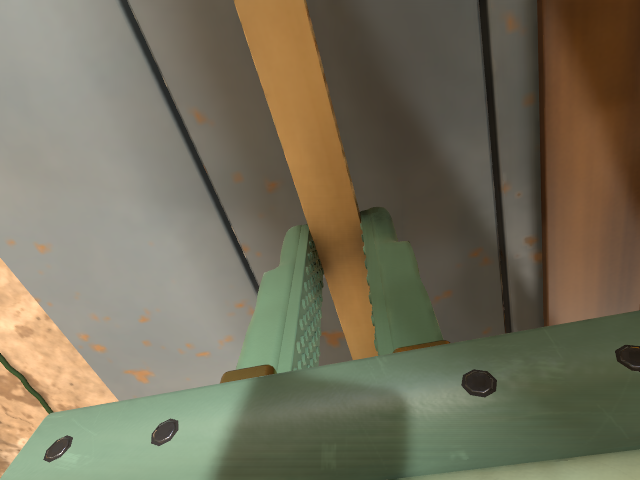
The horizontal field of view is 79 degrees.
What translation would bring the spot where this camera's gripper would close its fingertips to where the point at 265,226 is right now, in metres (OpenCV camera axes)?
(-0.038, -0.007, 0.055)

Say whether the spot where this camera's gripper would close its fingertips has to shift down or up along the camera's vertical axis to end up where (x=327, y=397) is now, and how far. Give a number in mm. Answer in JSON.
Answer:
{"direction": "down", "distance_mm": 25}

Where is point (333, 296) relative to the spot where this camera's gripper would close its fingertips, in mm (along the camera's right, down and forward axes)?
(-3, 24, 4)

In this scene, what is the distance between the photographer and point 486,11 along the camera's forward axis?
0.514ft

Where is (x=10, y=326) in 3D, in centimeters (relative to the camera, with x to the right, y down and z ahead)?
(-115.1, 32.2, 143.2)

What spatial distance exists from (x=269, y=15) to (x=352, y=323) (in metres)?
0.12

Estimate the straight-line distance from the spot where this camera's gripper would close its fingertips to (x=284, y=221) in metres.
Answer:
0.06

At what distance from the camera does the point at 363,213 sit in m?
0.14

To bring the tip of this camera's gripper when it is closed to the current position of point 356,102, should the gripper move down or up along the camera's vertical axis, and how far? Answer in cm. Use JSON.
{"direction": "up", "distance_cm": 6.2}

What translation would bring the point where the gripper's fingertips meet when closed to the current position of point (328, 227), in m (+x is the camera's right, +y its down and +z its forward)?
(-0.005, -0.004, -0.011)

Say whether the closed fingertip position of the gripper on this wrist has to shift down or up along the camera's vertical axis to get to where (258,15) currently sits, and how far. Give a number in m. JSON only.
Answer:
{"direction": "up", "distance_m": 0.063}

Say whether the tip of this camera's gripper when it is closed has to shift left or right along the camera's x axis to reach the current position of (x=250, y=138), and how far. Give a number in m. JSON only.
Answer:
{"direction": "left", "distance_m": 0.042}

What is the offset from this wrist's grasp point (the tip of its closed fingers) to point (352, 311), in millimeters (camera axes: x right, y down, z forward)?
(5, 31, 8)

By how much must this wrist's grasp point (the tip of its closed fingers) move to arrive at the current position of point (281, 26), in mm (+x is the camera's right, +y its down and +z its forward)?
(-19, -60, -43)

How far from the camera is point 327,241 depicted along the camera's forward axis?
0.473 feet

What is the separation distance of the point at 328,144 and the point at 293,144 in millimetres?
11

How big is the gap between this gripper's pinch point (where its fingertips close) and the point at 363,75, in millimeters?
74

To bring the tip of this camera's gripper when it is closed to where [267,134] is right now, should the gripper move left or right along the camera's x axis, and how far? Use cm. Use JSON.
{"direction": "left", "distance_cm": 3.3}

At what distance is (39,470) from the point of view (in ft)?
0.21
